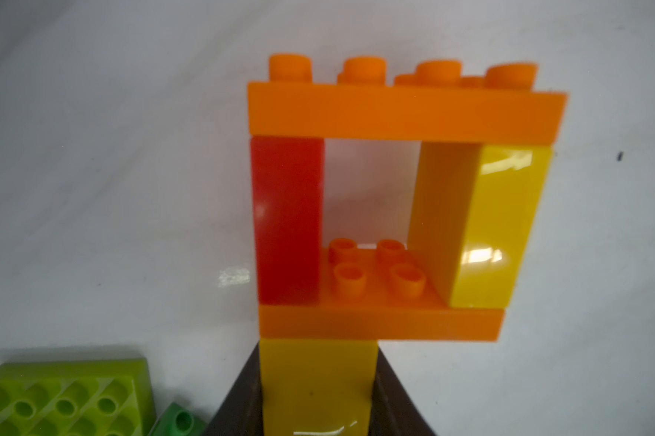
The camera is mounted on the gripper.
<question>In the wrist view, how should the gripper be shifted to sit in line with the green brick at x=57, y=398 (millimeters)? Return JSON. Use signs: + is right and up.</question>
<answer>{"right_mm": -105, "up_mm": -21}</answer>
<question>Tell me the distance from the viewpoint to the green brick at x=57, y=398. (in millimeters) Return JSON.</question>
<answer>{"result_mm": 100}</answer>
